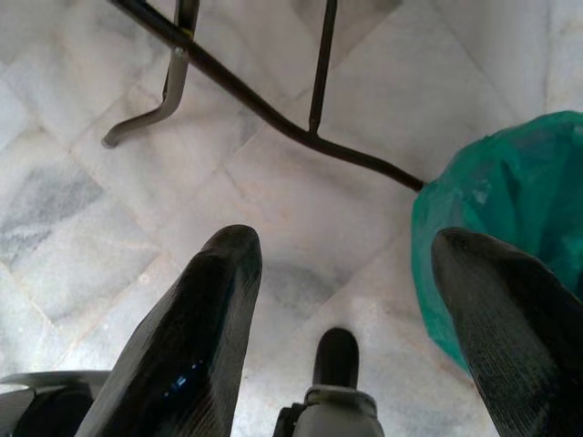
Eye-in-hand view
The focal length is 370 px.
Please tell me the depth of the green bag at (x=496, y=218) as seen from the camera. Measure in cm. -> The camera is 36.3 cm from the green bag at (x=496, y=218).
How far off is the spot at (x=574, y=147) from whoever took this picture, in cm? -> Estimated at 36.7 cm.
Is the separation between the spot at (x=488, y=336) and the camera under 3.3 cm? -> nope
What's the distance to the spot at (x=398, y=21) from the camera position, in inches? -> Depth: 28.4 in.
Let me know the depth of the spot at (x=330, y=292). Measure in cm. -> Its depth is about 63.2 cm.
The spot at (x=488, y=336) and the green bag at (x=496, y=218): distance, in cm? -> Around 33.3 cm, point to point.
